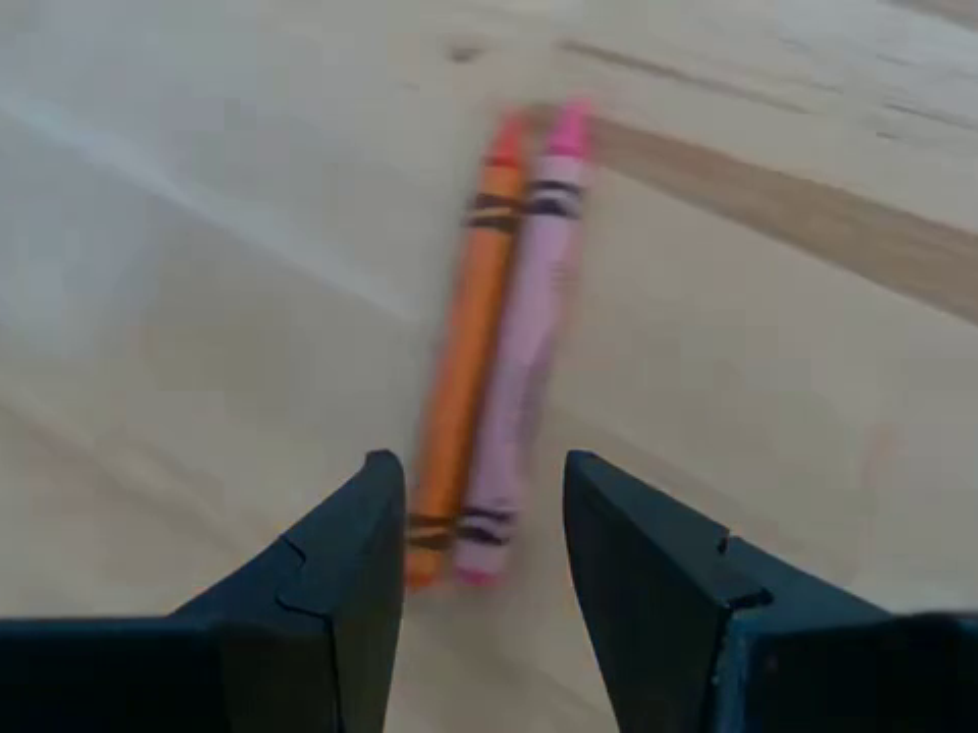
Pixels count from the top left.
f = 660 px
Hey, is the pink crayon near (530, 316) more than 8.5 centimeters away from the gripper's fingertips if you measure in a straight line? Return a boolean. false
Is the pink crayon near (530, 316) down or up from the orange crayon near (498, 202) as it appears in the image? down
